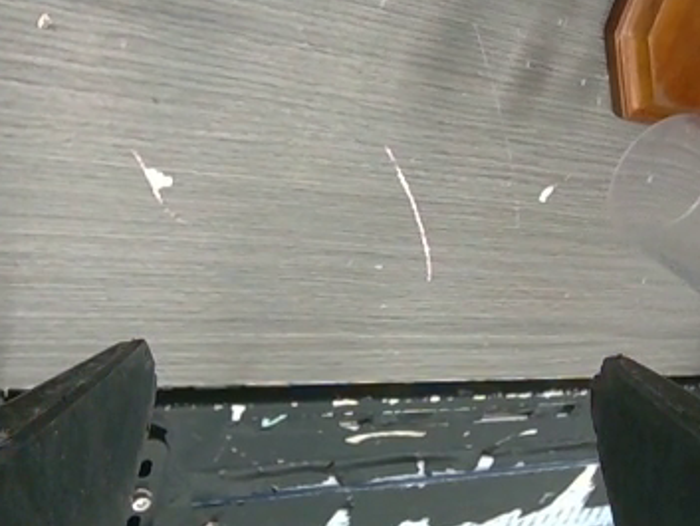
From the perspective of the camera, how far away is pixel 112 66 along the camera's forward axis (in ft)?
0.90

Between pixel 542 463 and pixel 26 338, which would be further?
pixel 542 463

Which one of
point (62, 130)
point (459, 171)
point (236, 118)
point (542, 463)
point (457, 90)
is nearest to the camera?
point (62, 130)

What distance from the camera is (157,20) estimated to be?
27.2 centimetres

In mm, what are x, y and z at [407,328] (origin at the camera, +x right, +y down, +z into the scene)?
(29, 33, 392)

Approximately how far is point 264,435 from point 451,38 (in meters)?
0.21

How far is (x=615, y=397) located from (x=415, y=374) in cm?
28.1

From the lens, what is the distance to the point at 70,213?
294 millimetres

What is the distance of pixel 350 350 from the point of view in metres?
0.38

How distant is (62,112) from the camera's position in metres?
0.28

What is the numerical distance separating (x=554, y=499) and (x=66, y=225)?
0.38 metres

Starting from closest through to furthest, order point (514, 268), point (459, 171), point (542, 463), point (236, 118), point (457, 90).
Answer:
point (236, 118)
point (457, 90)
point (459, 171)
point (514, 268)
point (542, 463)

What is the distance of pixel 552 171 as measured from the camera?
0.38 m

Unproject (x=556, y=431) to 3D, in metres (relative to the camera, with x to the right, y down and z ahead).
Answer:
(0.132, 0.108, 0.489)

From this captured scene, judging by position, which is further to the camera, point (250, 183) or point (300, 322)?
point (300, 322)

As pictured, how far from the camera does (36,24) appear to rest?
0.846 feet

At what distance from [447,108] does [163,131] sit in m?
0.12

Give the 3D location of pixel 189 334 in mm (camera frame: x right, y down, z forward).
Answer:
(-70, 31, 343)

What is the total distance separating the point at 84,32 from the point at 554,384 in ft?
1.07

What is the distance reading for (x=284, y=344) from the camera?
366 mm

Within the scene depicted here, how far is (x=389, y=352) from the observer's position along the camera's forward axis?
0.40 m

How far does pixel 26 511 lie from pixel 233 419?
28.3 centimetres
